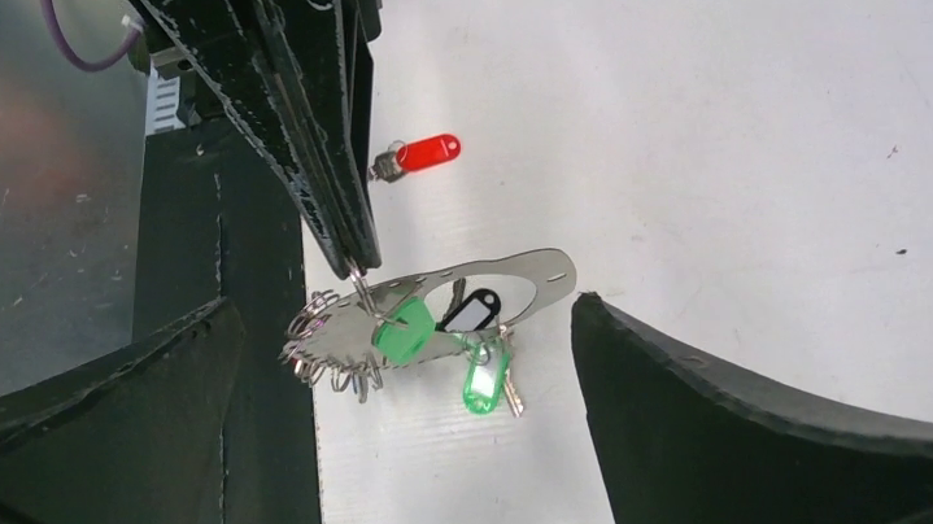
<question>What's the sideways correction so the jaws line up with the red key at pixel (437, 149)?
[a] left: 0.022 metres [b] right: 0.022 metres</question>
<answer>b</answer>
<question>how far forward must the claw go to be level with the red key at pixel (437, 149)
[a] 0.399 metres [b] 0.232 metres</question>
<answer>b</answer>
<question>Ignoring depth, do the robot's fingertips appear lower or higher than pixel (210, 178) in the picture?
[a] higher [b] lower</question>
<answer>b</answer>
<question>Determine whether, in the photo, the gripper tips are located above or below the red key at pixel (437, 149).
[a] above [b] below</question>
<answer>b</answer>
